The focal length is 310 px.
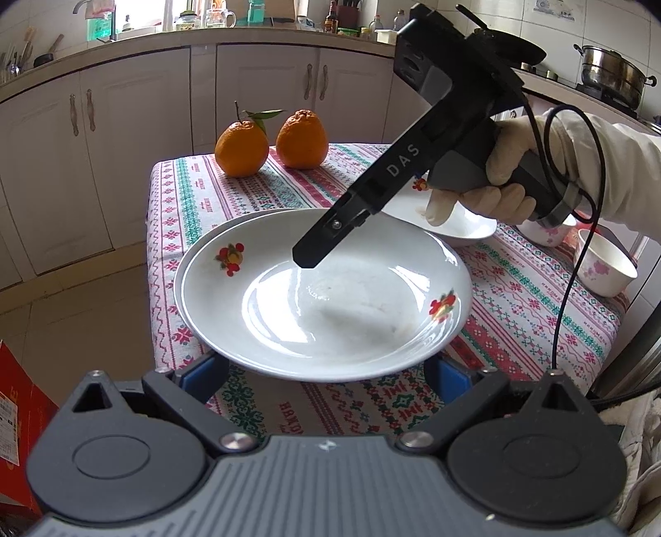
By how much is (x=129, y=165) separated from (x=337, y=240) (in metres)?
1.01

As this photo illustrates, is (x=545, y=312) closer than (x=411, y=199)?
Yes

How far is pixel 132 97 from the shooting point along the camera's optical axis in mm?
702

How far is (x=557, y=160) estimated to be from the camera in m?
0.18

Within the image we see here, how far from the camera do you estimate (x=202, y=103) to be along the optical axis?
0.85m

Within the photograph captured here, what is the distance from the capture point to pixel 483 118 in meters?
0.17

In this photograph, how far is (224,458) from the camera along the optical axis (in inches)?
2.10

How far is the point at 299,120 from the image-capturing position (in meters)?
0.41

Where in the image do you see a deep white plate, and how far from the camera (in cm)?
(326, 298), 18.6 cm

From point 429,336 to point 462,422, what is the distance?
0.09 meters

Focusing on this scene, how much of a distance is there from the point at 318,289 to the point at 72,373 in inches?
38.47

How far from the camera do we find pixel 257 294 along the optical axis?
185 mm

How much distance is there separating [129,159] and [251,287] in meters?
0.97

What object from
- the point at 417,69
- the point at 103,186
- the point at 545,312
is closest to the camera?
the point at 417,69

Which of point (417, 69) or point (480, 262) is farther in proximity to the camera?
point (480, 262)

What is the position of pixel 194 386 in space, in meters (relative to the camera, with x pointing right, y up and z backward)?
(-0.049, -0.040, -0.101)

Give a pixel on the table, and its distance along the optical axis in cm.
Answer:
[537, 314], 25.7 cm

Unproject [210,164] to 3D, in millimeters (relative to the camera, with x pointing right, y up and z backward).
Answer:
(-190, 185, -456)

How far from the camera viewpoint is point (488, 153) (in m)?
0.18
